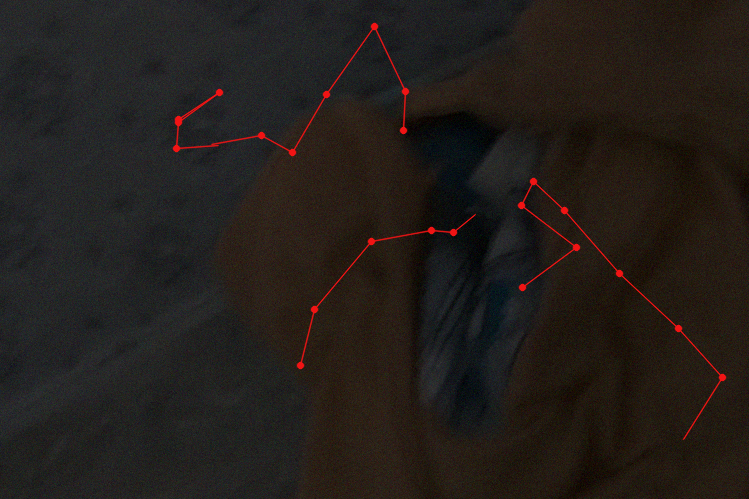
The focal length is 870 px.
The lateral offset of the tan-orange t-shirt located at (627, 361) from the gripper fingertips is 7 centimetres to the right.
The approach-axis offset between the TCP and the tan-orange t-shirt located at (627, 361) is 13 centimetres.
